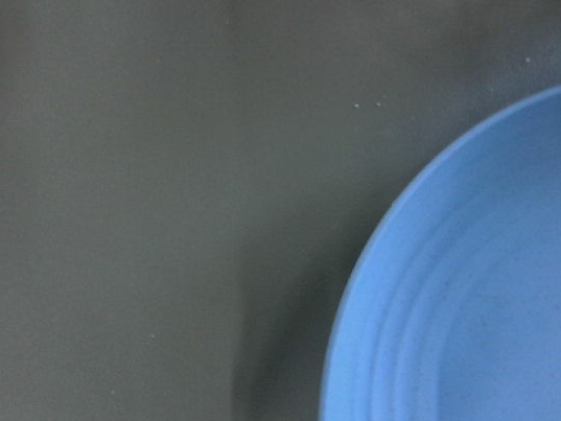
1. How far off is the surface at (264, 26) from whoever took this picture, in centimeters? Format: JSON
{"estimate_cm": 18.7}
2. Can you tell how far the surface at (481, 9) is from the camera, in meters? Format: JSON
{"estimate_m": 0.192}
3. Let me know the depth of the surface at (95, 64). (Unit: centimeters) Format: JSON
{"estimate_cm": 18.2}
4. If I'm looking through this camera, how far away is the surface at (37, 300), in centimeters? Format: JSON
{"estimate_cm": 17.3}
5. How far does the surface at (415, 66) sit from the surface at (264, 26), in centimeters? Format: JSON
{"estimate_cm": 6.0}
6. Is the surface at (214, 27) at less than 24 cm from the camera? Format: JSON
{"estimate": true}
